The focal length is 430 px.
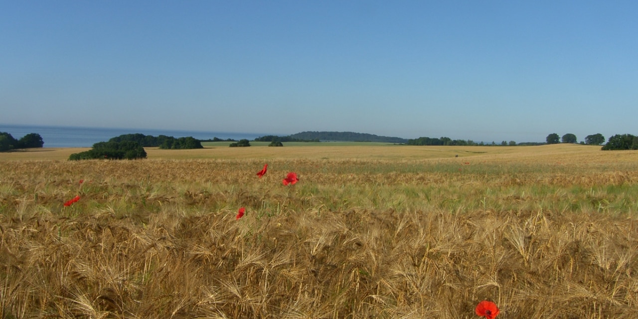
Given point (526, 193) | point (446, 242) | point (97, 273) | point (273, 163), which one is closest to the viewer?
point (97, 273)

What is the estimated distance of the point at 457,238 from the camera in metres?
2.48

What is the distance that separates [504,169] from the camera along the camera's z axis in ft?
60.3

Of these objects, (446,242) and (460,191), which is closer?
(446,242)

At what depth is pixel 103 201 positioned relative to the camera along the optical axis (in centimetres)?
458

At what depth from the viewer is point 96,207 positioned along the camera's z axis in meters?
4.21

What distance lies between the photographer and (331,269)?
205 centimetres

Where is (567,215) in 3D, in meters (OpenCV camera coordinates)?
(2.22, 0.50, 3.82)

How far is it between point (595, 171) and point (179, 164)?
54.5 feet

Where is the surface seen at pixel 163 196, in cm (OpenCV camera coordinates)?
(-168, 40, 462)

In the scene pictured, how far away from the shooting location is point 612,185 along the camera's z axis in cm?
820

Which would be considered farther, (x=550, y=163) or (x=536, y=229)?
(x=550, y=163)

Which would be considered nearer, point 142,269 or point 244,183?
point 142,269

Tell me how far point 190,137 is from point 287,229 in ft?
219

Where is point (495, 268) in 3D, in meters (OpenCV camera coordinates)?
(0.86, 0.53, 2.08)

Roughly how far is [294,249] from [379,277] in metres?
0.49

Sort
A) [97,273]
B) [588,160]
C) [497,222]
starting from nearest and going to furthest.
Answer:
[97,273] → [497,222] → [588,160]

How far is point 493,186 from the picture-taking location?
7.89 metres

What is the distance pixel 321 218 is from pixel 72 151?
52172 millimetres

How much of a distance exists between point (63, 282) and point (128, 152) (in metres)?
45.7

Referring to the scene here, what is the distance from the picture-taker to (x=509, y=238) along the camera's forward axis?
8.56 feet

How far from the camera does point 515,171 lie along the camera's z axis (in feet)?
60.1

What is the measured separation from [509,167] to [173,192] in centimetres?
1861
